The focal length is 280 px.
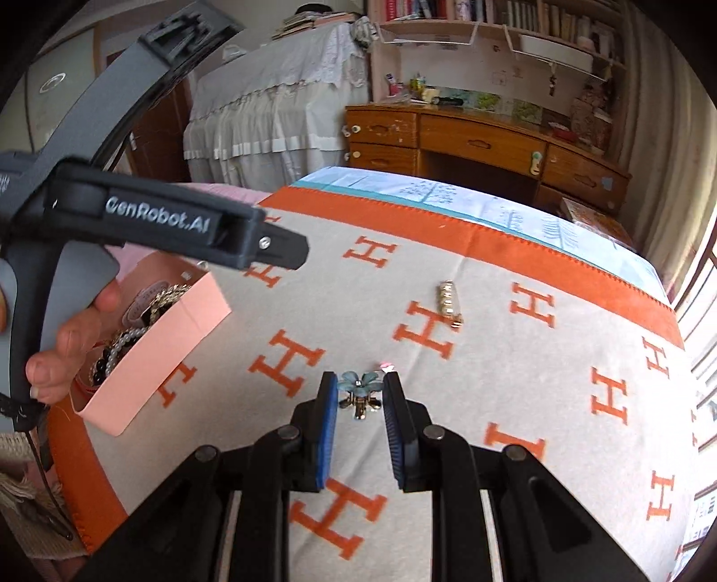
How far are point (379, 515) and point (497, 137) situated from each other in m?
1.073

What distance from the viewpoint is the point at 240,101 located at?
117.3 cm

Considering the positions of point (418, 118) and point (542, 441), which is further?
point (418, 118)

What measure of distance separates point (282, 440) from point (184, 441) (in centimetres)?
15.2

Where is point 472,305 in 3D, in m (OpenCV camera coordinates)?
(0.101, -0.003, 0.233)

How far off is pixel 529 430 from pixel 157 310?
33.3 centimetres

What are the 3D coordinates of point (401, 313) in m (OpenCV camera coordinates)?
(0.036, 0.004, 0.232)

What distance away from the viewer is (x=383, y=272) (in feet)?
0.887

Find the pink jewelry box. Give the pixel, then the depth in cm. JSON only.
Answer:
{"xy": [152, 353], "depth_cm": 17.3}

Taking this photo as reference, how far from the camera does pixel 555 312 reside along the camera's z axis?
0.218 m

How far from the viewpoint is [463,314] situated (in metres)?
0.226

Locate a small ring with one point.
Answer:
[385, 366]

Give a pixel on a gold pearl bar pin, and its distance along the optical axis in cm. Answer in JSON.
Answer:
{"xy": [449, 303], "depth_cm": 23.4}

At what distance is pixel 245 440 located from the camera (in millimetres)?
162

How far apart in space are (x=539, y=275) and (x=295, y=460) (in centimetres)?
29.7

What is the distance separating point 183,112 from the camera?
6.578 ft

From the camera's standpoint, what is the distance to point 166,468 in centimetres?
14.2

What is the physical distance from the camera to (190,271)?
0.242m

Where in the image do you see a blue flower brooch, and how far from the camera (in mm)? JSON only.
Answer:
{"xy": [358, 388], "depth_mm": 126}

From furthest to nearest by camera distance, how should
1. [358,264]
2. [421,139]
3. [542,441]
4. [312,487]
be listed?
[421,139]
[358,264]
[542,441]
[312,487]

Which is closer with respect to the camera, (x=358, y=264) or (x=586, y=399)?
(x=586, y=399)
